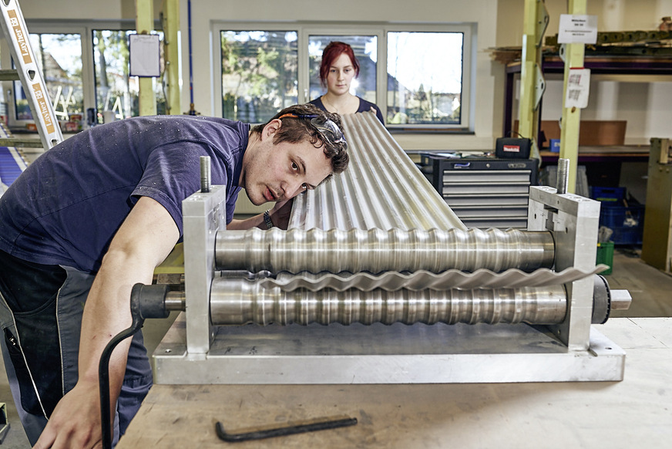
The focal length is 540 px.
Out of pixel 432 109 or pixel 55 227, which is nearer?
pixel 55 227

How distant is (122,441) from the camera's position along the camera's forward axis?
0.57 meters

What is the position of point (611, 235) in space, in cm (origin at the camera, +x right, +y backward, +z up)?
(215, -421, -9)

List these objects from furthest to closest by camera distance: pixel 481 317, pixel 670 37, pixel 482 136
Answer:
pixel 482 136
pixel 670 37
pixel 481 317

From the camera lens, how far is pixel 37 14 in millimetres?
4551

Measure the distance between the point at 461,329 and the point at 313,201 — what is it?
497 millimetres

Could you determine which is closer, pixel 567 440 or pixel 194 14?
pixel 567 440

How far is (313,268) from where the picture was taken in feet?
2.37

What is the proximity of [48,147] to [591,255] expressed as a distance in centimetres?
201

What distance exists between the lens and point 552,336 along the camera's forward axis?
30.2 inches

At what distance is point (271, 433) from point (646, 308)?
2.87 meters

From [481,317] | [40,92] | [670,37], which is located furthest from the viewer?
[670,37]

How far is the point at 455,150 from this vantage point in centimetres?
485

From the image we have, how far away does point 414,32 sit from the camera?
480 centimetres

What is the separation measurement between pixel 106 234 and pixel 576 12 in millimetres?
2724

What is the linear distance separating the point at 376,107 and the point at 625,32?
257 cm

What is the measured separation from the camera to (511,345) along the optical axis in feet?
2.41

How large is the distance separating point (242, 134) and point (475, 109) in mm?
4028

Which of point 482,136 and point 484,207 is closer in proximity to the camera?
point 484,207

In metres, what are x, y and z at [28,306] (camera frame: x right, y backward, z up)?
(-0.68, -1.20, -0.18)

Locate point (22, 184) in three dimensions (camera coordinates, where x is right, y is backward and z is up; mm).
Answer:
(-630, -1088, 80)

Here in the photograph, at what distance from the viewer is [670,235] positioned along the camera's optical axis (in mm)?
3576

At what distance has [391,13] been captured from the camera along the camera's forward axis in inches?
183
